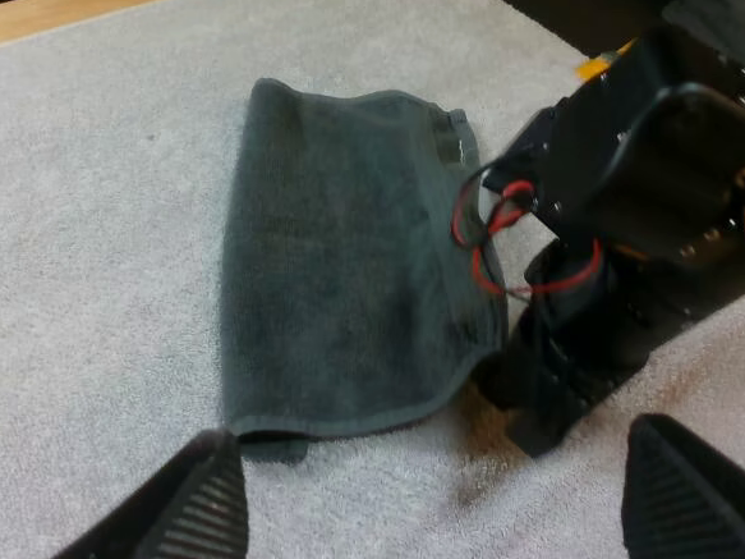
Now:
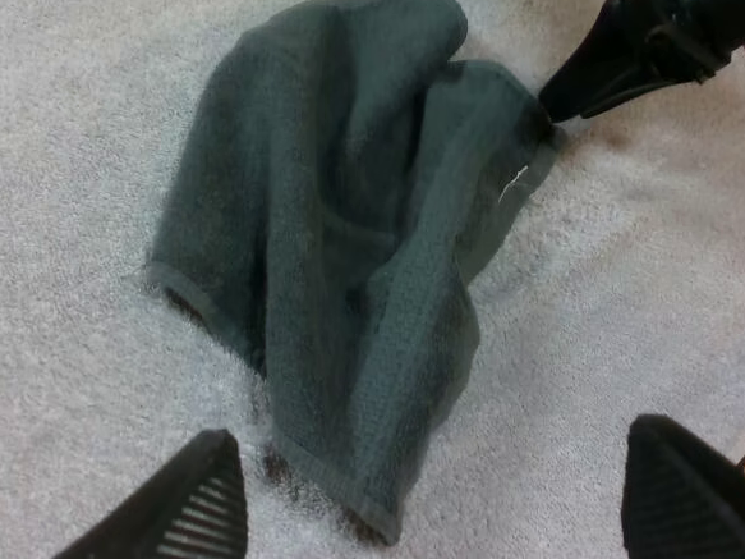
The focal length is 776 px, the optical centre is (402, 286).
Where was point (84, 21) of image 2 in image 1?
[152, 253]
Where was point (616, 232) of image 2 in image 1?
[664, 388]
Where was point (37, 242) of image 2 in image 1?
[119, 464]
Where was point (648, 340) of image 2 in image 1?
hidden
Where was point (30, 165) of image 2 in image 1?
[110, 392]
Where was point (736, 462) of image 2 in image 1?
out of view
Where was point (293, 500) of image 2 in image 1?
out of view
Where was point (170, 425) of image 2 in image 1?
out of view
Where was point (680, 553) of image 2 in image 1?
on the gripper
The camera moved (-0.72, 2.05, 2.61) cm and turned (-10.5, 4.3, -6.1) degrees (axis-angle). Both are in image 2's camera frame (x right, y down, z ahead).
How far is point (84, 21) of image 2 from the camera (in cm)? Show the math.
Same point in image 1: (152, 253)
Lens distortion: small
With the camera's turn undone = (152, 253) rotated by (10.5, -4.3, 6.1) degrees = (91, 73)
Disparity in y = 73 - 21 = 52 px
Pixels from centre = 73 - 286 = -213 px
Depth = (focal length * move down - pixels from centre * move ahead) / disparity = (776 * 2.05 - (-213) * 2.61) / 52 = (1590.8 - (-555.93)) / 52 = 2146.73 / 52 = 41.3 cm
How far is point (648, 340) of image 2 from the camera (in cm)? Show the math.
Same point in image 1: hidden, so can't triangulate
Depth by eye ≈ 43.4 cm
